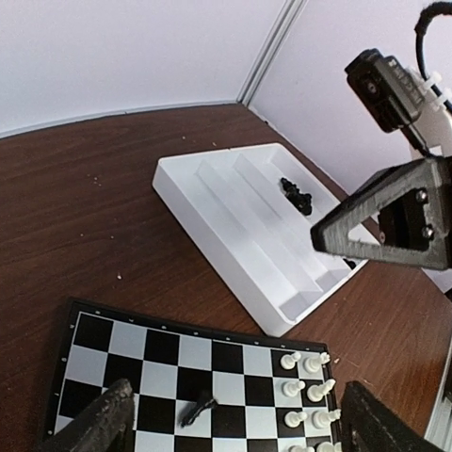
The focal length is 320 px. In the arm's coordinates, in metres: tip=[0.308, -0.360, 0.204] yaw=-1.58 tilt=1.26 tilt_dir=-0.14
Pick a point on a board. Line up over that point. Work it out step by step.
Board: at (169, 360)
Going straight down, the gripper lands at: (148, 451)
Gap right in the picture ≈ 0.005 m
Gap up in the picture ≈ 0.083 m
Picture right, in the arm's axes = (cos(yaw), sin(yaw)) = (cos(-1.58), sin(-1.58)) = (-0.009, -1.000)
Picture up, in the arm's axes = (-sin(yaw), cos(yaw)) = (1.000, -0.009)
Move = gap right × picture right + gap up × picture up = 0.005 × (-0.009, -1.000) + 0.083 × (1.000, -0.009) = (0.083, -0.006) m
Goal = tip + move = (0.308, -0.360) + (0.083, -0.006) = (0.391, -0.366) m
Length of the move = √(0.083² + (-0.006)²) = 0.083 m
Lined up to begin with (within 0.02 m)? 0.083 ≥ 0.02, so no
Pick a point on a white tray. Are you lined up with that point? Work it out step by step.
White tray: at (223, 195)
Going straight down, the gripper lands at: (148, 451)
Gap right in the picture ≈ 0.049 m
Gap up in the picture ≈ 0.346 m
Picture right, in the arm's axes = (cos(yaw), sin(yaw)) = (cos(-1.58), sin(-1.58)) = (-0.009, -1.000)
Picture up, in the arm's axes = (-sin(yaw), cos(yaw)) = (1.000, -0.009)
Move = gap right × picture right + gap up × picture up = 0.049 × (-0.009, -1.000) + 0.346 × (1.000, -0.009) = (0.346, -0.052) m
Goal = tip + move = (0.308, -0.360) + (0.346, -0.052) = (0.654, -0.412) m
Length of the move = √(0.346² + (-0.052)²) = 0.350 m
Lined up (within 0.02 m)? 0.350 ≥ 0.02, so no
